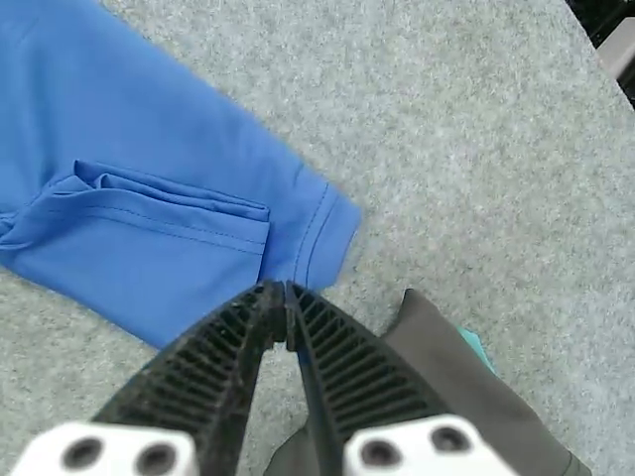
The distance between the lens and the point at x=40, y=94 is 8.6 inches.
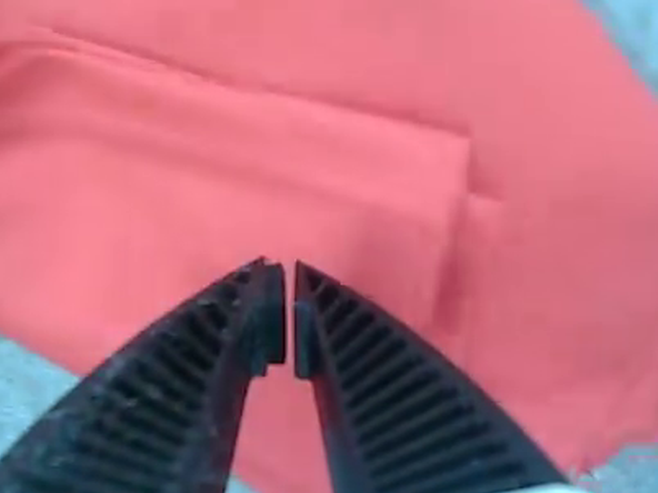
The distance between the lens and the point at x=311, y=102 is 5.7 inches.
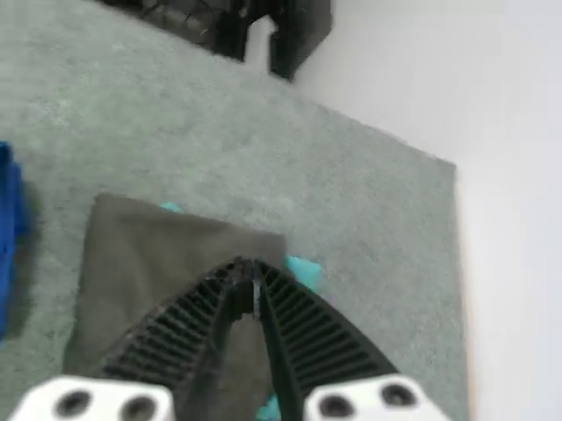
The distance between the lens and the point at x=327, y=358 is 3.5 inches.
